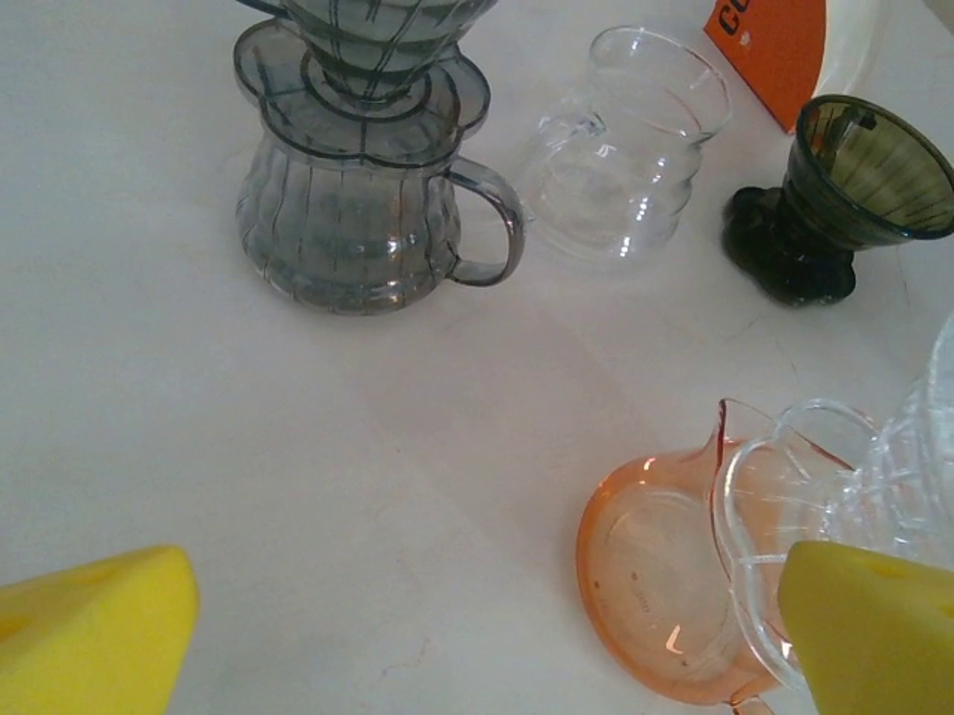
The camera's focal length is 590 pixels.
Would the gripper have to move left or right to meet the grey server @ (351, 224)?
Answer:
left
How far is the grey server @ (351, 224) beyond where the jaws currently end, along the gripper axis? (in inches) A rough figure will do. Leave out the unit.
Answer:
7
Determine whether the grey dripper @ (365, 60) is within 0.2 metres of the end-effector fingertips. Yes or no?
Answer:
yes
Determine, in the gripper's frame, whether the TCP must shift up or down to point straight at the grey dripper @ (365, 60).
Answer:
up
